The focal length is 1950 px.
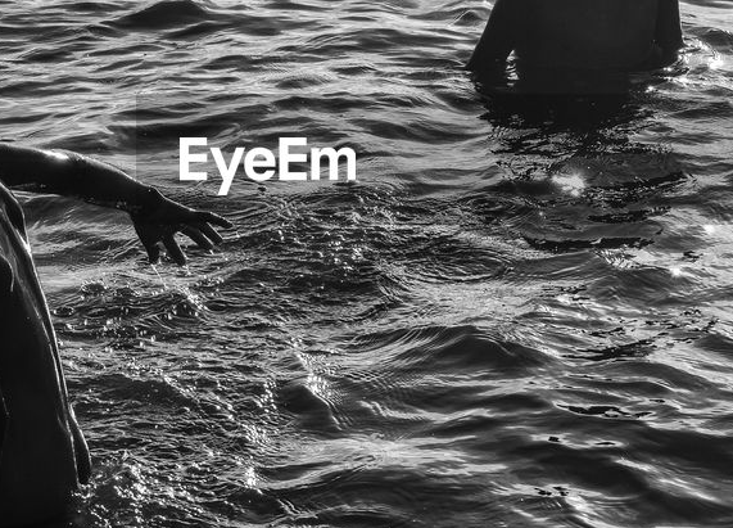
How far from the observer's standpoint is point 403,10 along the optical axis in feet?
30.2

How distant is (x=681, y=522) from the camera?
4796mm

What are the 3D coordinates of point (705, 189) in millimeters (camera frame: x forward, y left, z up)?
(6998, -1219, 268)

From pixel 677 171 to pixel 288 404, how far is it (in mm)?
2282

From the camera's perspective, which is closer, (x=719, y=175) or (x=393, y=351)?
(x=393, y=351)

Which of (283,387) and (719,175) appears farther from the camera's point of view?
(719,175)

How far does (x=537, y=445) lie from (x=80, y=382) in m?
1.36

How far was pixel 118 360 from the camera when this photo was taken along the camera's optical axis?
5788 millimetres

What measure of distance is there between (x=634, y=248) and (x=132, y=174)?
2046mm

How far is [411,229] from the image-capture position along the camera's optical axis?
22.2ft

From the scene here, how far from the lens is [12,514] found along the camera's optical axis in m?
4.62

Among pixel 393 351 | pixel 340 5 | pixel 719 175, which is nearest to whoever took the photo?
pixel 393 351

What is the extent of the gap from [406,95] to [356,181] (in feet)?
3.32

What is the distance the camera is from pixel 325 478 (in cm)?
509

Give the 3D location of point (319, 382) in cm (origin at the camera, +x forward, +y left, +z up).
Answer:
(563, 14, -34)

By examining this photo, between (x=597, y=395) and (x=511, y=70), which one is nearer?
(x=597, y=395)

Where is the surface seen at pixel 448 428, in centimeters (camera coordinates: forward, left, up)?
(533, -22, -45)

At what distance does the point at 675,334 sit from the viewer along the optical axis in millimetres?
5833

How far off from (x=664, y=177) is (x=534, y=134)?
684 millimetres

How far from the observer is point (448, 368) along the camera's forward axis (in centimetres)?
570

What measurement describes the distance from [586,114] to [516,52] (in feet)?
1.66

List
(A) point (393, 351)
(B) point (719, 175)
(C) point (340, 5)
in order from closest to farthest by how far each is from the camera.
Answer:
(A) point (393, 351) → (B) point (719, 175) → (C) point (340, 5)

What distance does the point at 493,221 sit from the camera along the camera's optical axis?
268 inches
